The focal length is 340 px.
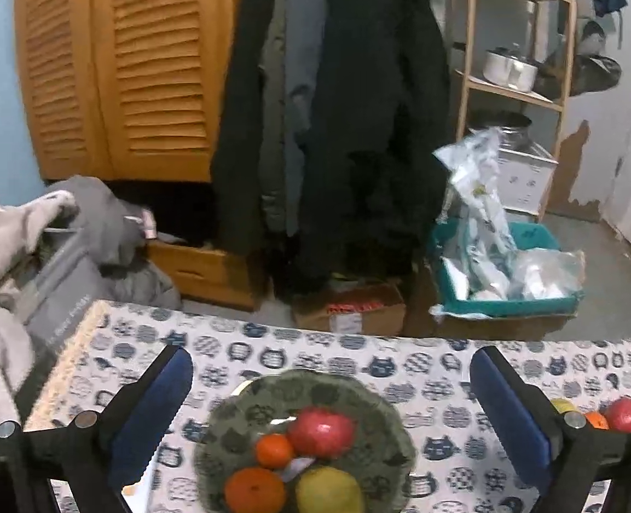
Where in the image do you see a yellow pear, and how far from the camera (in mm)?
(330, 498), 263 mm

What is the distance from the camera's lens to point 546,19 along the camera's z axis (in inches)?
26.31

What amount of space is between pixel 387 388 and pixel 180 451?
28.7 centimetres

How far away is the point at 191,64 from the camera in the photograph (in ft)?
1.901

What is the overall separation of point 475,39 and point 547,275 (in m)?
0.748

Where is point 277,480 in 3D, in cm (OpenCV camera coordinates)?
(-4.2, 23.8, 29.8)

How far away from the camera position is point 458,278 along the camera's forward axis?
65.9 cm

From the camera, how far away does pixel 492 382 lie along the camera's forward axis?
0.089 meters

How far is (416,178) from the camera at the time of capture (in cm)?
62.6

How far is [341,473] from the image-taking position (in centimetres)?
29.1

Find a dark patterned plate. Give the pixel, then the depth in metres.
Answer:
(387,420), 0.350 metres

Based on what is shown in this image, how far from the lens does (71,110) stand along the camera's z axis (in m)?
0.669

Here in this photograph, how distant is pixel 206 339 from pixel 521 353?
19.06 inches

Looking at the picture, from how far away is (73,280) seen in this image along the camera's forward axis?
0.464 metres

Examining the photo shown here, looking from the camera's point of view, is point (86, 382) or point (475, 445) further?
point (86, 382)

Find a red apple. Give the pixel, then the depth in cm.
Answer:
(322, 431), 32.7 cm

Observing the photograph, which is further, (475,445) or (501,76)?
(501,76)

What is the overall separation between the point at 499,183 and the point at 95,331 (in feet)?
3.062

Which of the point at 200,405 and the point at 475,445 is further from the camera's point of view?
the point at 200,405

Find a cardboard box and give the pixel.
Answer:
(348, 311)

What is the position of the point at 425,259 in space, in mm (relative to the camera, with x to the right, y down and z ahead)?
(243, 7, 717)
